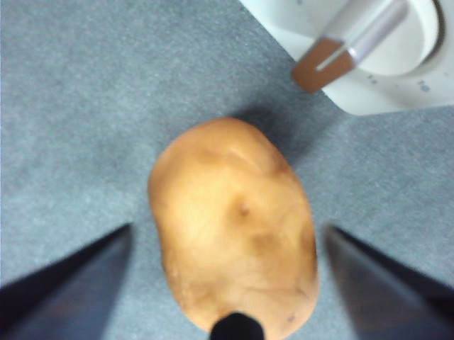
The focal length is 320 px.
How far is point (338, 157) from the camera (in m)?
0.166
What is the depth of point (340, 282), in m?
0.116
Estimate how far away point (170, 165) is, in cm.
11.3
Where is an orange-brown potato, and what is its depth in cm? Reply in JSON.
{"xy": [234, 220], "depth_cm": 10.3}
